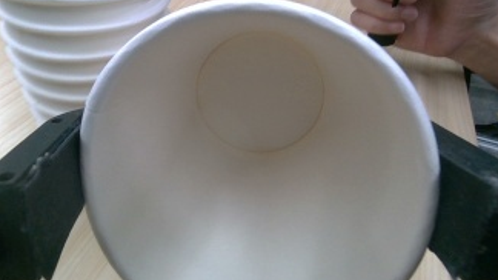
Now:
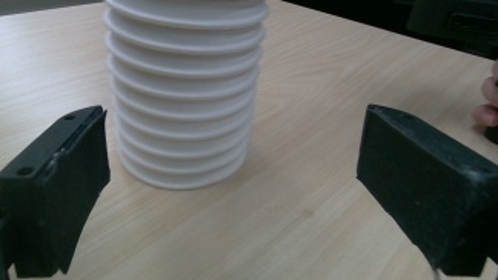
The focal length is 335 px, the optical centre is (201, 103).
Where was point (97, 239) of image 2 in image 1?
[73, 257]
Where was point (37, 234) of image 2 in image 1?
on the gripper
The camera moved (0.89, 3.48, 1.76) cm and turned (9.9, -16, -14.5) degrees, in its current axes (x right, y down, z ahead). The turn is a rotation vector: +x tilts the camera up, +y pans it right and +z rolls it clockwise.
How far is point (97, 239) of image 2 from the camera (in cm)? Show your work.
In image 1: (73, 257)
Lens distortion: small
Corrected for the turn = (73, 257) rotated by (-9.9, 16, 14.5) degrees = (124, 290)
Shift in y = 290 − 239 = 51 px
Pixels from centre = 290 − 103 = 187 px
Depth = (focal length × move down − pixels from centre × move ahead) / shift = (335 × 3.48 − 187 × 1.76) / 51 = (1165.8 − 329.12) / 51 = 836.68 / 51 = 16.4 cm
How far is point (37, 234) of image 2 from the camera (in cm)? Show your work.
In image 1: it moves with the camera, so can't triangulate
Depth by eye ≈ 6.6 cm
